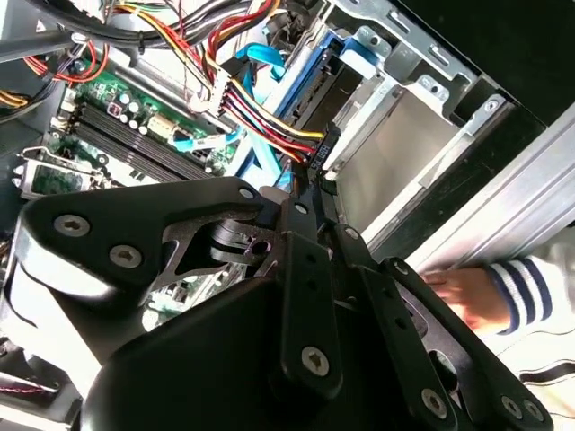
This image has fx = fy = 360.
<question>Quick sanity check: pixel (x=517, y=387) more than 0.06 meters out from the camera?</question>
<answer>yes</answer>
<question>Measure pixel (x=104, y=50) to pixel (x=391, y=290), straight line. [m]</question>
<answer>Roughly 0.294 meters.</answer>
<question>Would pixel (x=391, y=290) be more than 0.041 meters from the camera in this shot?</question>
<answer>yes</answer>
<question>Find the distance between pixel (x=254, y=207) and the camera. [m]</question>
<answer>It's 0.111 meters away.</answer>
